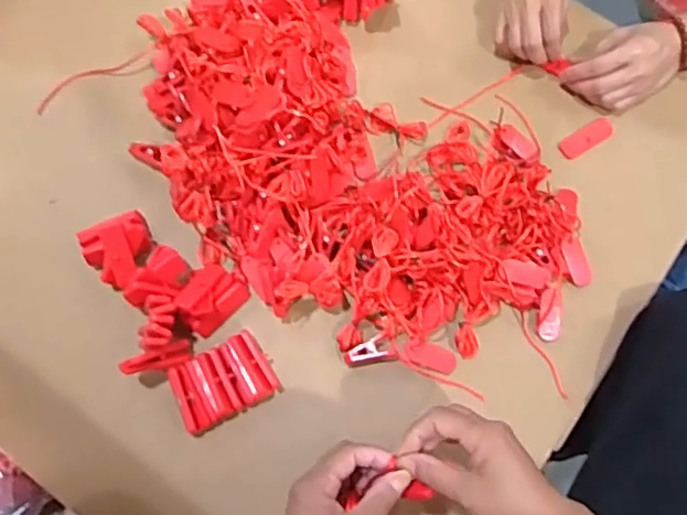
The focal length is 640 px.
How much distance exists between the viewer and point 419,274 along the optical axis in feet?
1.891

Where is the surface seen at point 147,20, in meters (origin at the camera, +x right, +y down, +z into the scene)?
(-0.198, -0.243, 0.685)

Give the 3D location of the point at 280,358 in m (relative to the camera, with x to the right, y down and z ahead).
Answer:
(-0.056, 0.095, 0.597)

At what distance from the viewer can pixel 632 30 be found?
0.622m

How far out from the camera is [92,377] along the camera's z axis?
60.6 centimetres

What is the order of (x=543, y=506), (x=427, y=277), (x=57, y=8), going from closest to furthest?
(x=543, y=506)
(x=427, y=277)
(x=57, y=8)

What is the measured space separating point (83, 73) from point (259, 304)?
12.36 inches

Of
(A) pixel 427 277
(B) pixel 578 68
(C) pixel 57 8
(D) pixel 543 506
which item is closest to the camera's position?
(D) pixel 543 506

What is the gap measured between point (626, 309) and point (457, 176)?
0.206 metres

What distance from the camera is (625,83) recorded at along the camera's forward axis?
2.026 ft

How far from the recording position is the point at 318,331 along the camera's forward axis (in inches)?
23.57

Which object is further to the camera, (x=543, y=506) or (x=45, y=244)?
(x=45, y=244)

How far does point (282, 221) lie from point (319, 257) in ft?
0.155

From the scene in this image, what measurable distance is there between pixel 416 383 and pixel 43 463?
38.0 cm

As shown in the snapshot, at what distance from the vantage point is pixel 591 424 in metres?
0.556

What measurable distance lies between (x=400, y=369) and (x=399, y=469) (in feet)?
0.423

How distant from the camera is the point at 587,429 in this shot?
55.6 cm

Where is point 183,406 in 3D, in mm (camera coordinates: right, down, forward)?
(-138, 132, 571)

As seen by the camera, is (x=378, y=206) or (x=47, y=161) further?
(x=47, y=161)

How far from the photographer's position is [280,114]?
1.842ft

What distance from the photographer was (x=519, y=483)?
0.420m

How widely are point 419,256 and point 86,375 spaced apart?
32.6cm

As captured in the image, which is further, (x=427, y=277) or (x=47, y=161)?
(x=47, y=161)
